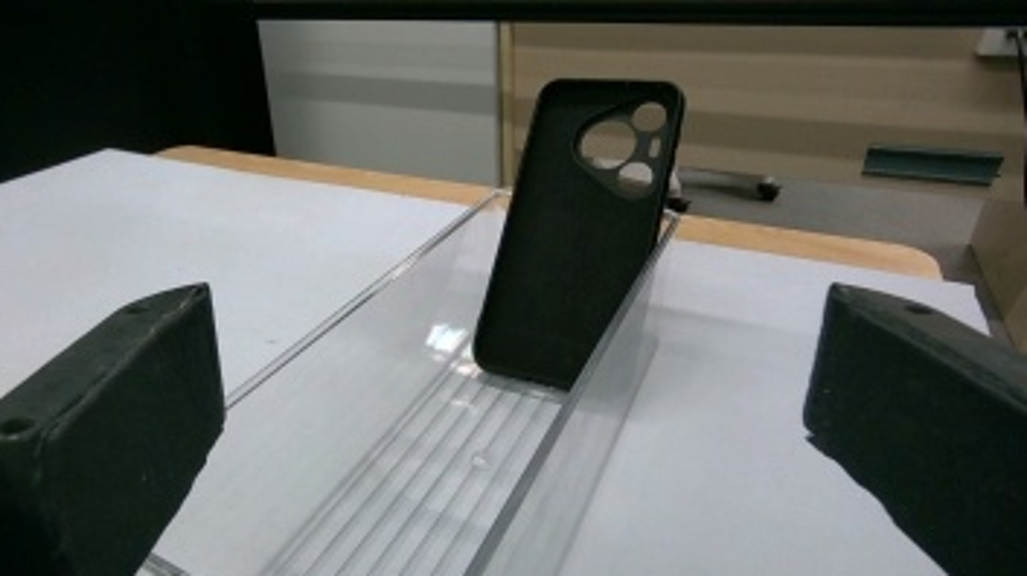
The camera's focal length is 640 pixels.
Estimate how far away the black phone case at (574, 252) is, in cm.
34.1
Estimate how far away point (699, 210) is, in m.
1.998
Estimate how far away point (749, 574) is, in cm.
21.2
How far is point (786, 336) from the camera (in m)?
0.333
